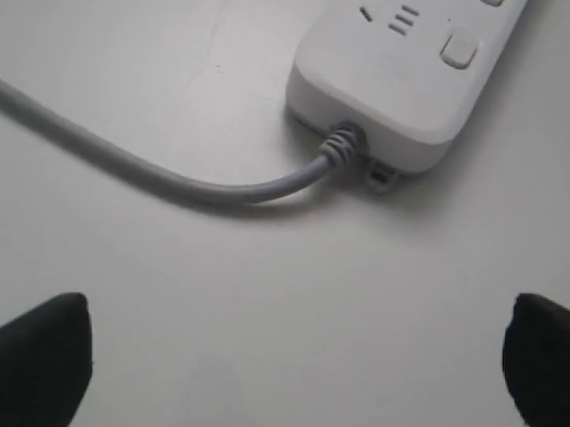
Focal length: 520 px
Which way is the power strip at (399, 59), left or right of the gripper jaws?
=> Right.
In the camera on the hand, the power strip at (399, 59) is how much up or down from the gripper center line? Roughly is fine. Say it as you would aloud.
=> Two inches up.
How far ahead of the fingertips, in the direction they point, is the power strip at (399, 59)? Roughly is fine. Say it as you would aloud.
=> Four inches.
